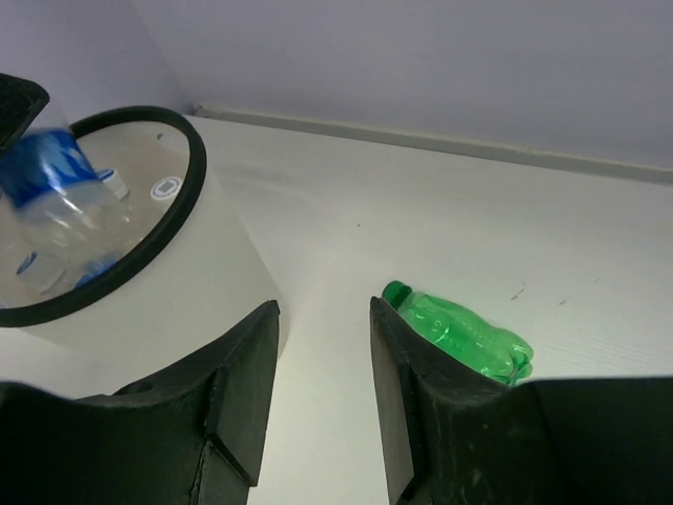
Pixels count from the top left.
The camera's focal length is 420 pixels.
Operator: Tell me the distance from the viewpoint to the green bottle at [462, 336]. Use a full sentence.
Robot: From the viewpoint of this photo, the green bottle at [462, 336] is 36.6 centimetres away.
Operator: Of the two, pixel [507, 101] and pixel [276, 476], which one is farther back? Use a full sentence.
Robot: Comparing how far pixel [507, 101] and pixel [276, 476] are from the camera, the farther is pixel [507, 101].
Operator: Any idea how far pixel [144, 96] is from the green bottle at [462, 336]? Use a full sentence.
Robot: In the real scene, pixel [144, 96] and the green bottle at [462, 336] are separated by 67.0 centimetres, point to point.
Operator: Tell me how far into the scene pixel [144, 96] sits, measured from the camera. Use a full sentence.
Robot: Pixel [144, 96] has a depth from the camera of 72.1 centimetres.
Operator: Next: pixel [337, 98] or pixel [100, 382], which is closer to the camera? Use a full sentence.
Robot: Of pixel [100, 382] and pixel [337, 98], the one nearer the lens is pixel [100, 382].
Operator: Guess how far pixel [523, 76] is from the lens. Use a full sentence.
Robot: The camera sees pixel [523, 76] at a depth of 47.7 centimetres.
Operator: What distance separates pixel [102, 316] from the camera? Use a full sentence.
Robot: Looking through the camera, pixel [102, 316] is about 25.9 centimetres away.
